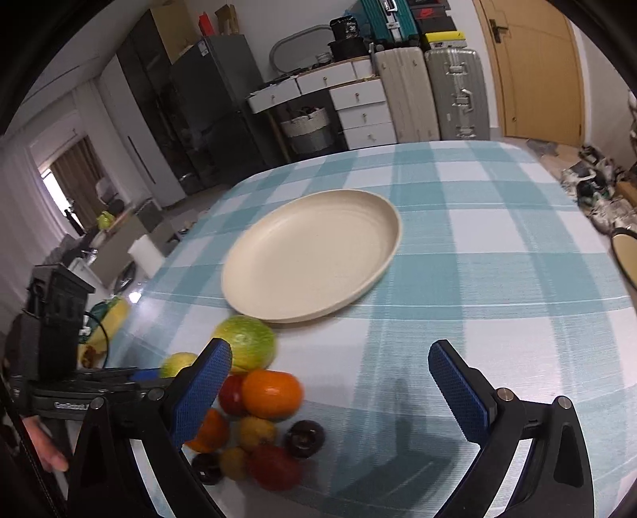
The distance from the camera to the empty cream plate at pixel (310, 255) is 27.4 centimeters.
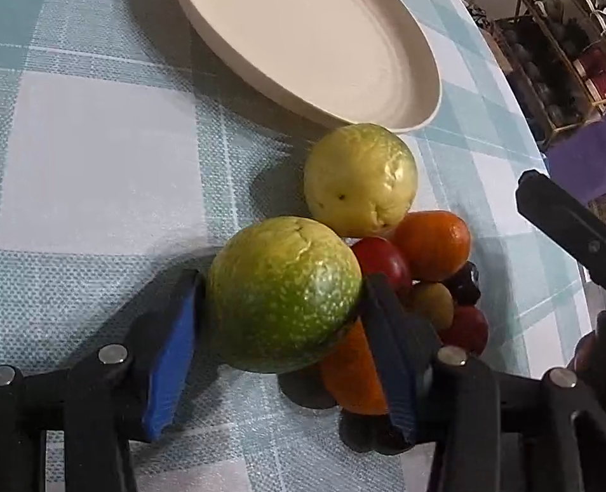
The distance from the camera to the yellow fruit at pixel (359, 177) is 15.1 centimeters.
